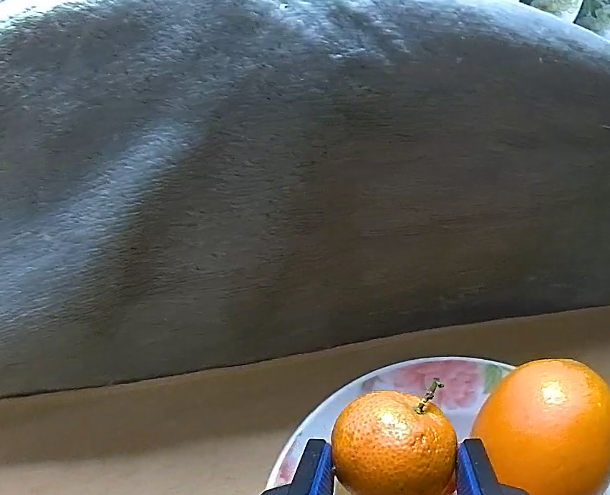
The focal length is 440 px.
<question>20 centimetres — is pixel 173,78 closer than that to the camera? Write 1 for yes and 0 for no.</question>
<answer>1</answer>
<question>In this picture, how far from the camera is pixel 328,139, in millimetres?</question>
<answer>~148 millimetres</answer>
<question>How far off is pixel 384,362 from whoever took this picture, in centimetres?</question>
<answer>~20.8 centimetres</answer>
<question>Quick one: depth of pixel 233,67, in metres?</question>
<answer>~0.131 metres</answer>
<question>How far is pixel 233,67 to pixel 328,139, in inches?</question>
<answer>~1.6 inches</answer>
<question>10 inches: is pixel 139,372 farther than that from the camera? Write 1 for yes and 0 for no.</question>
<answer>0</answer>
